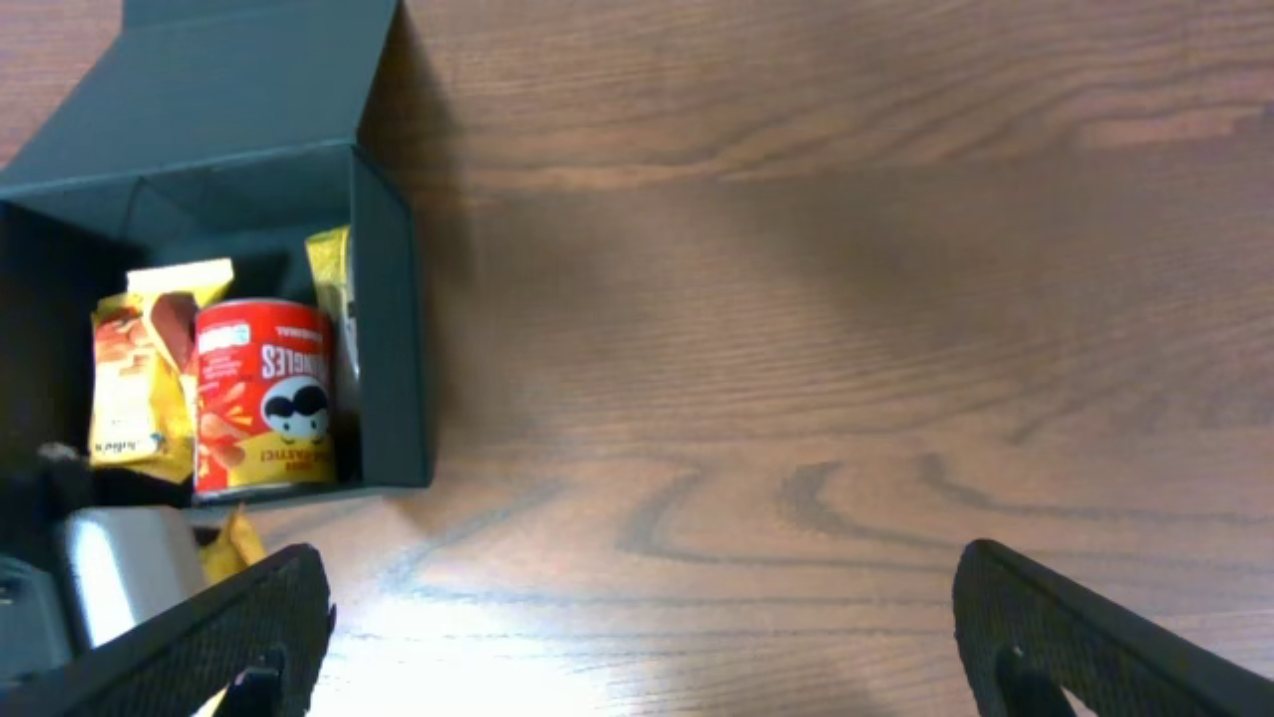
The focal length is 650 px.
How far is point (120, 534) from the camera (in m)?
0.208
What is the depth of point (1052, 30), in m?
0.420
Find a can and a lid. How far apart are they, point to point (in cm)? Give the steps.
Can: pixel (263, 337), depth: about 33.0 cm
Lid: pixel (227, 78), depth: about 38.4 cm
Difference across the image: about 16.6 cm
Depth difference = 38.4 - 33.0 = 5.4 cm
Total distance = sqrt(difference across the image^2 + depth difference^2) = sqrt(16.6^2 + 5.4^2) = 17.5 cm
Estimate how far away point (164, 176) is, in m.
0.339
